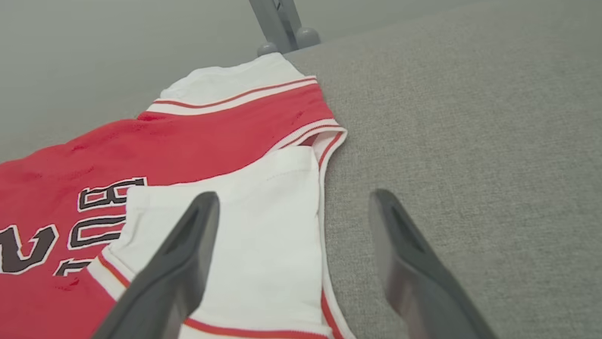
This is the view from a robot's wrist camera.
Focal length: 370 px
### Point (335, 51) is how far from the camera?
33.6 centimetres.

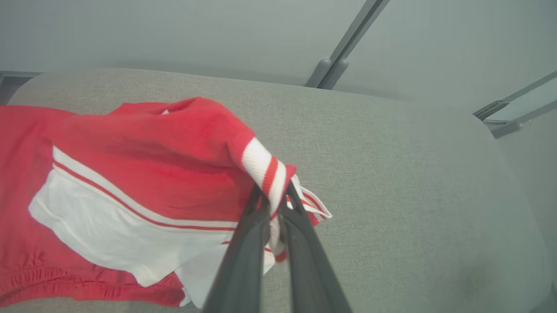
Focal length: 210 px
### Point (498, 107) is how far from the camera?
102.1 centimetres.

